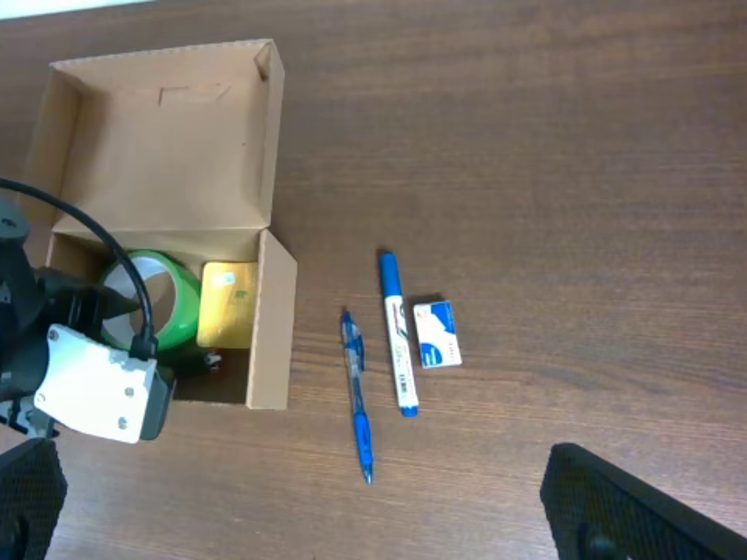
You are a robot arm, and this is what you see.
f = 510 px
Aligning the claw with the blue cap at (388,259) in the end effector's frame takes 7.1 centimetres right and 9.8 centimetres down.
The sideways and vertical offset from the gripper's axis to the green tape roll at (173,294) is 12.4 centimetres left and 13.6 centimetres down.
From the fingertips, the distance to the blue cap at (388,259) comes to 36.2 centimetres.
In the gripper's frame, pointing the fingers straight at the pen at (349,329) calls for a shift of 3.7 centimetres right and 15.4 centimetres down.
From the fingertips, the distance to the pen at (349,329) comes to 35.3 centimetres.
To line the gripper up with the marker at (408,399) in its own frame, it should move 8.3 centimetres right and 18.9 centimetres down.
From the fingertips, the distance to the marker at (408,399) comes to 33.5 centimetres.
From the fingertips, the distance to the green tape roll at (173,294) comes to 39.1 centimetres.
